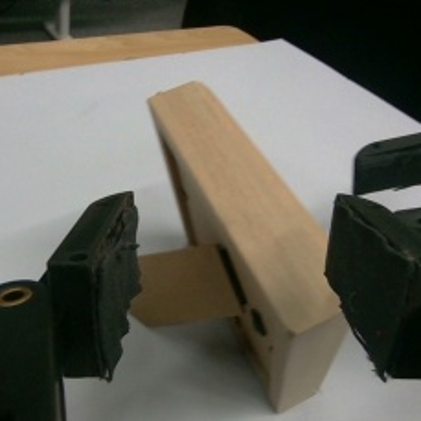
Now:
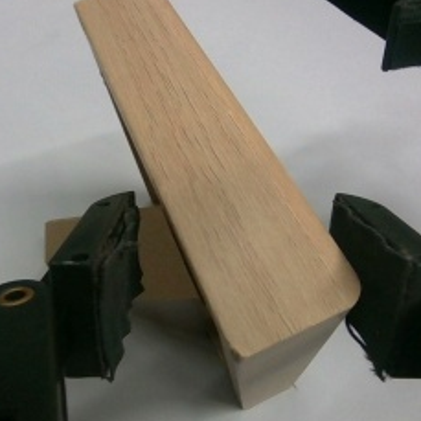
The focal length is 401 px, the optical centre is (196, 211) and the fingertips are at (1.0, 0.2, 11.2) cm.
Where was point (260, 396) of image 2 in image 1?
[292, 399]
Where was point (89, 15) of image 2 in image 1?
[160, 108]
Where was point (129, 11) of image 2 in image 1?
[189, 105]
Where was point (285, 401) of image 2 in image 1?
[314, 406]
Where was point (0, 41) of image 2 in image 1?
[54, 110]
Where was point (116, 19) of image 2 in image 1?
[181, 111]
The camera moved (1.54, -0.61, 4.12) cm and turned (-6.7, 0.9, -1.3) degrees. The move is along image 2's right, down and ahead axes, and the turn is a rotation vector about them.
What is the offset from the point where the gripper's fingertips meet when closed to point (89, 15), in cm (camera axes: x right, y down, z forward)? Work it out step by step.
In image 1: (160, 108)
Lens distortion: small
Without the rotation = (160, 108) rotated by (6.7, -0.9, 1.3) degrees = (155, 55)
Disparity in x = 155 - 89 = 66 px
Pixels from centre = 155 - 196 = -41 px
Depth = (focal length × move right - pixels from centre × move ahead) / disparity = (401 × 1.54 - (-41) × 4.12) / 66 = (617.54 - (-168.92)) / 66 = 786.46 / 66 = 11.9 cm
Right of the camera = (x - centre x) × depth / focal length = (89 - 196) × 11.9 / 401 = -3.2 cm
Down from the camera = (y - centre y) × depth / focal length = (15 - 211) × 11.9 / 401 = -5.8 cm
Offset = (right, down, depth) - fingertips = (-3.2, -5.8, 11.9) - (1.0, 0.2, 11.2) = (-4.2, -6.0, 0.7) cm
Would the fingertips close on that exact spot? no
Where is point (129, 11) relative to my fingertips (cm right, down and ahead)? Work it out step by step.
In image 1: (189, 105)
Lens distortion: small
Without the rotation = (189, 105) rotated by (6.7, -0.9, 1.3) degrees = (185, 53)
Disparity in x = 185 - 129 = 56 px
Pixels from centre = 185 - 196 = -11 px
Depth = (focal length × move right - pixels from centre × move ahead) / disparity = (401 × 1.54 - (-11) × 4.12) / 56 = (617.54 - (-45.32)) / 56 = 662.86 / 56 = 11.8 cm
Right of the camera = (x - centre x) × depth / focal length = (129 - 196) × 11.8 / 401 = -2.0 cm
Down from the camera = (y - centre y) × depth / focal length = (11 - 211) × 11.8 / 401 = -5.9 cm
Offset = (right, down, depth) - fingertips = (-2.0, -5.9, 11.8) - (1.0, 0.2, 11.2) = (-3.0, -6.1, 0.6) cm
Would the fingertips close on that exact spot? no
